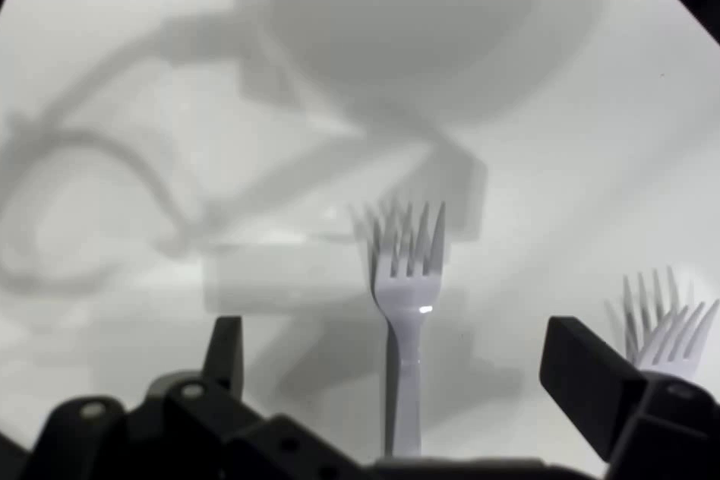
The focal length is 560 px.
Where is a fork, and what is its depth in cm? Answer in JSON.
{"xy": [681, 331], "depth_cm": 22.6}
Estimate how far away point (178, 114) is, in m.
0.196
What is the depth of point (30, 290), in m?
0.217
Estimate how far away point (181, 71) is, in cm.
19.2
